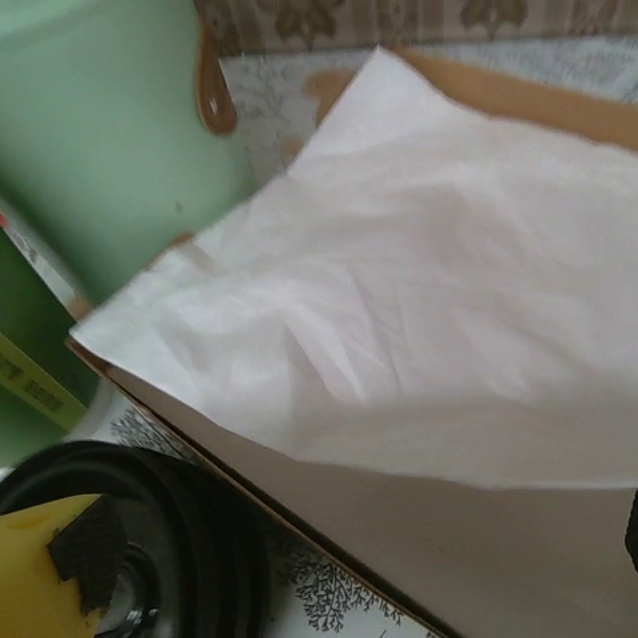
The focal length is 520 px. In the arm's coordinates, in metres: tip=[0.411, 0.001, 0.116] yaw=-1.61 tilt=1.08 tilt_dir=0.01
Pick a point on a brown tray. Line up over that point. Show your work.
Brown tray: pixel (633, 126)
Going straight down, the gripper lands at: (398, 578)
Offset right in the picture ≈ 0.110 m
Offset up in the picture ≈ 0.171 m
Picture right, in the arm's axes = (cos(yaw), sin(yaw)) = (cos(-1.61), sin(-1.61)) = (-0.039, -0.999)
Picture up, in the arm's axes = (-sin(yaw), cos(yaw)) = (0.999, -0.039)
Move = offset right × picture right + offset up × picture up = 0.110 × (-0.039, -0.999) + 0.171 × (0.999, -0.039) = (0.167, -0.117) m
Target = tip + move = (0.411, 0.001) + (0.167, -0.117) = (0.578, -0.116) m
Distance to move = √(0.167² + (-0.117)²) = 0.204 m
Lined up before moving (within 0.02 m)? 0.204 ≥ 0.02, so no
